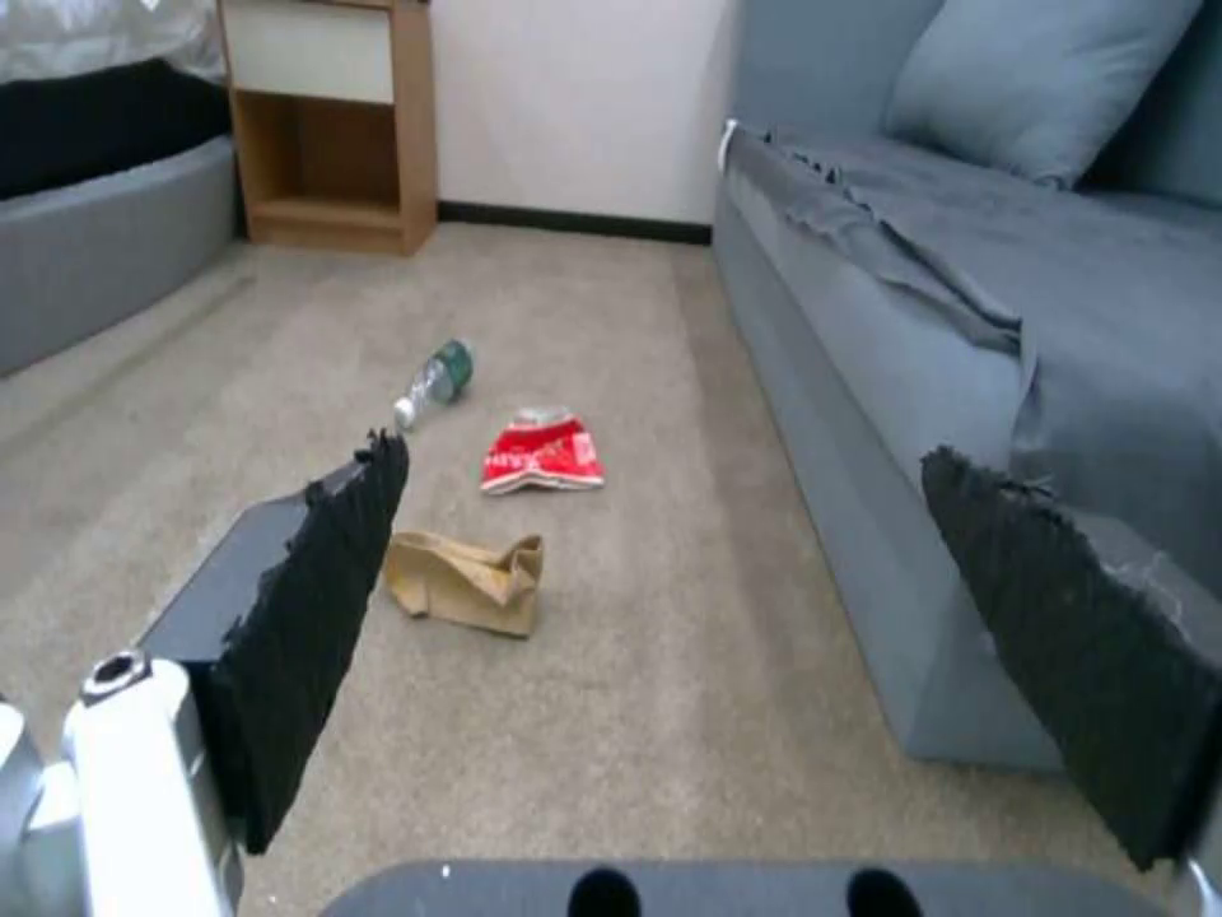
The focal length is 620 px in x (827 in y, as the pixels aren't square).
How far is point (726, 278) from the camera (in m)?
1.50
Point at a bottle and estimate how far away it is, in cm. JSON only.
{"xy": [439, 383], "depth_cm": 97.8}
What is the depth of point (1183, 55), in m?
1.02
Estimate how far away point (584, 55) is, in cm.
170.0
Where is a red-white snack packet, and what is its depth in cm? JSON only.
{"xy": [545, 447], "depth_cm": 87.5}
